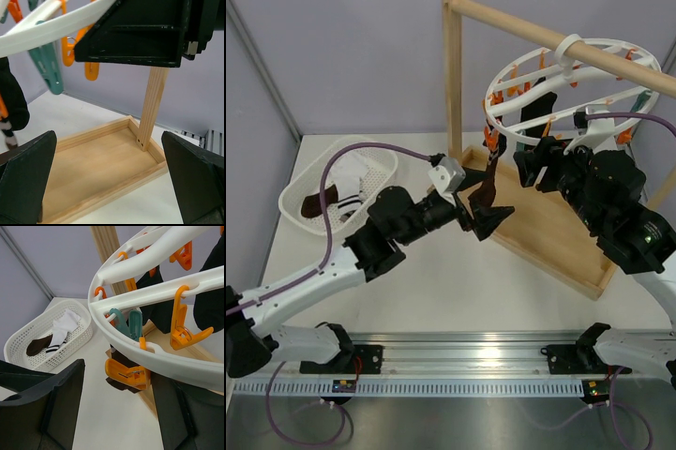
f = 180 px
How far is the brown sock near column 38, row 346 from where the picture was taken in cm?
That's 78.7 centimeters.
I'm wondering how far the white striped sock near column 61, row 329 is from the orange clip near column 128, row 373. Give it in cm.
About 68.7 centimeters, straight-line.
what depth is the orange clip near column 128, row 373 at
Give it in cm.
14.8 centimeters from the camera.
